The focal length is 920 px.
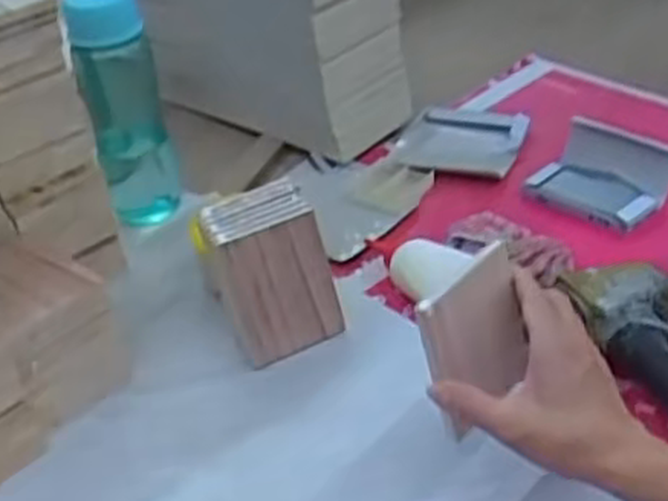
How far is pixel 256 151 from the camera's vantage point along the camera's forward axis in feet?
3.531

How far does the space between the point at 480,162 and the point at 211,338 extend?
0.387 m

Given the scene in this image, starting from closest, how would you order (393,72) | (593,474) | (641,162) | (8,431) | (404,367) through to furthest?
(593,474) < (8,431) < (404,367) < (641,162) < (393,72)

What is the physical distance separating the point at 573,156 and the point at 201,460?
1.707 ft

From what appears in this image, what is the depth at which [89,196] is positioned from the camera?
0.812m

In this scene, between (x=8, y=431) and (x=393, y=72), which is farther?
(x=393, y=72)

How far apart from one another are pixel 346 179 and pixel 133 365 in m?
0.347

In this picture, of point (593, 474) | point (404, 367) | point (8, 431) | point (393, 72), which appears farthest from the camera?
point (393, 72)

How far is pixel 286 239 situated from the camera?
2.464ft

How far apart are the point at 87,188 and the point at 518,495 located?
1.462 feet

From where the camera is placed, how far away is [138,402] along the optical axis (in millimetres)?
729

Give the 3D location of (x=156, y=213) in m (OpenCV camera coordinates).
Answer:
(-0.184, -0.039, 0.948)

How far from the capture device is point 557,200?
36.81 inches

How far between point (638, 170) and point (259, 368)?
444 millimetres

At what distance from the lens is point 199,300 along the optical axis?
839mm

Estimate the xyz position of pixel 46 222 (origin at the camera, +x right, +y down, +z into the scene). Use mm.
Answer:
(-250, -25, 793)

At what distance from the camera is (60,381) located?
2.322 feet

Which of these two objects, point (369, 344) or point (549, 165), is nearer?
point (369, 344)

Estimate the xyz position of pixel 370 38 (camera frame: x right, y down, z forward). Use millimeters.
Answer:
(40, -230, 998)

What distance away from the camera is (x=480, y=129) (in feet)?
3.525

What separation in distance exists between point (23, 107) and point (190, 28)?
15.78 inches

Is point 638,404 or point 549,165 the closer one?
point 638,404

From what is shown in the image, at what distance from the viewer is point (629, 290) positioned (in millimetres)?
727
